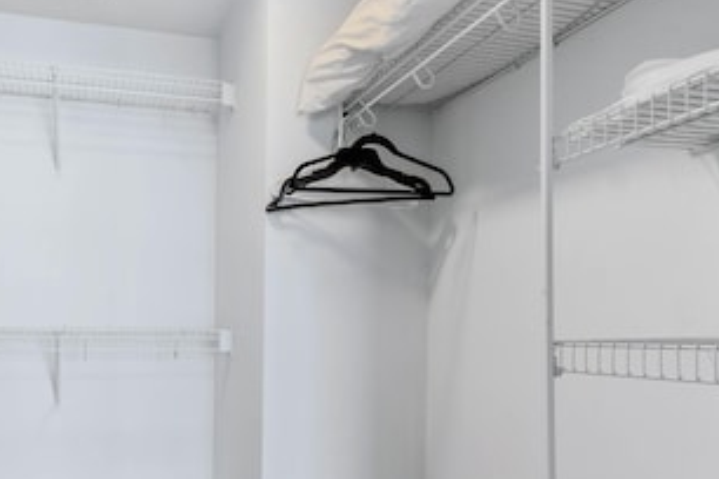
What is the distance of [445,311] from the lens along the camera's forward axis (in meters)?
2.07

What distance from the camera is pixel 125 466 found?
2.36 meters

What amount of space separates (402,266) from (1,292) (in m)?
1.56

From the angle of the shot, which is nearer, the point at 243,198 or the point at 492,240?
the point at 492,240

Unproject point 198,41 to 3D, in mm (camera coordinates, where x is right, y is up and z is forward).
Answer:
(-708, 830, 2747)

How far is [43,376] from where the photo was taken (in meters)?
2.29

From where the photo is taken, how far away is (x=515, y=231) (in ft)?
5.99

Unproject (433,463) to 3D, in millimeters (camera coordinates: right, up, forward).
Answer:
(235, -746, 2044)

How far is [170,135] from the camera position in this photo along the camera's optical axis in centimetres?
262

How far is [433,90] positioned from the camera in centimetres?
211

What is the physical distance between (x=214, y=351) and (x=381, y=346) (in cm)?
80

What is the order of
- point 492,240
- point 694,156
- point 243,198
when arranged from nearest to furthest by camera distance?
point 694,156 → point 492,240 → point 243,198

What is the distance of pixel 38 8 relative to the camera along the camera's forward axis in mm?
2422

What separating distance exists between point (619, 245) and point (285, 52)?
3.75 ft

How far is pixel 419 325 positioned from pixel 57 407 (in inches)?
57.6

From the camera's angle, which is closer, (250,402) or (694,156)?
(694,156)

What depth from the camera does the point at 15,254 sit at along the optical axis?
2312 mm

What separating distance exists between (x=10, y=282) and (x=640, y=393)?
7.09 feet

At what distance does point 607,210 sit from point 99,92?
73.7 inches

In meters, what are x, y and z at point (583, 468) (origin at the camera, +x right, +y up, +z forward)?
(0.52, -0.55, 1.52)

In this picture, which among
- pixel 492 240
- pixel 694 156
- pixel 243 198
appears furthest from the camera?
pixel 243 198

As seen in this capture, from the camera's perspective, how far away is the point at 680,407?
4.38ft
